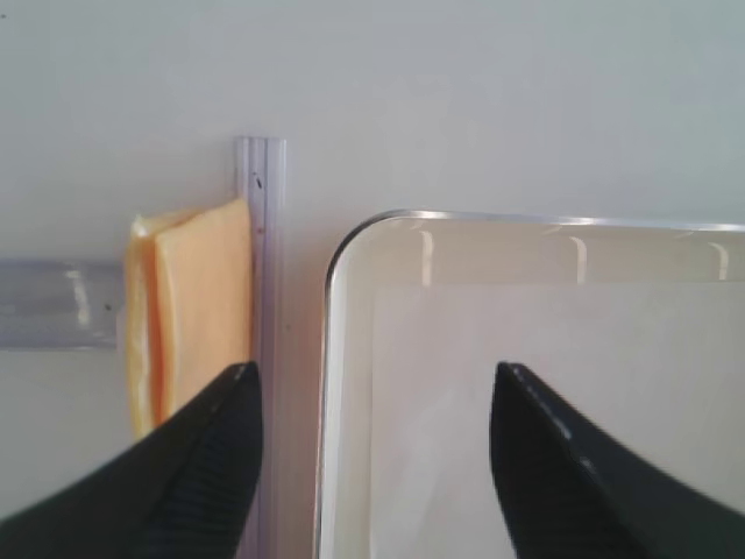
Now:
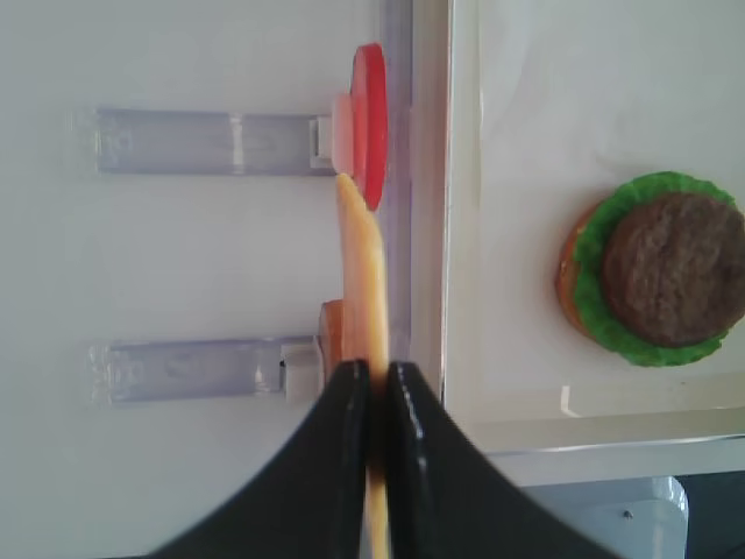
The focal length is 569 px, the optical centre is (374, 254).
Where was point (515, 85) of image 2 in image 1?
[419, 519]
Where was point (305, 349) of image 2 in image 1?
out of view
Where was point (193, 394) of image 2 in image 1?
out of view
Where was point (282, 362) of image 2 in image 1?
out of view
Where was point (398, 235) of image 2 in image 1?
out of view
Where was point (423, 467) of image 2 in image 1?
on the gripper
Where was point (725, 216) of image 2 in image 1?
out of view
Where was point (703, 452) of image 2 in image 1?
out of view
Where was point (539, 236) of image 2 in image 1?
out of view
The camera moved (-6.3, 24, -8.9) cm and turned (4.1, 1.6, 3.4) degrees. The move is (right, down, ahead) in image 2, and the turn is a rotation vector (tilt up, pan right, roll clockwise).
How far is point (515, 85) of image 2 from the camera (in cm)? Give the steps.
Match in image 1: (419, 519)
Lens distortion: small
Without the rotation = (419, 519) rotated by (-4.1, -1.6, -3.4) degrees = (422, 567)
Disparity in y = 567 - 85 = 482 px
Pixels from centre = 567 - 254 = 313 px
Depth = (focal length * move down - pixels from centre * move ahead) / disparity = (569 * 24 - 313 * (-8.9)) / 482 = (13656 - (-2785.7)) / 482 = 16441.7 / 482 = 34.1 cm
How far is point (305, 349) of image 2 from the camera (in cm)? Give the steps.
Match in image 1: out of view, so can't triangulate
Estimated depth: about 31.7 cm
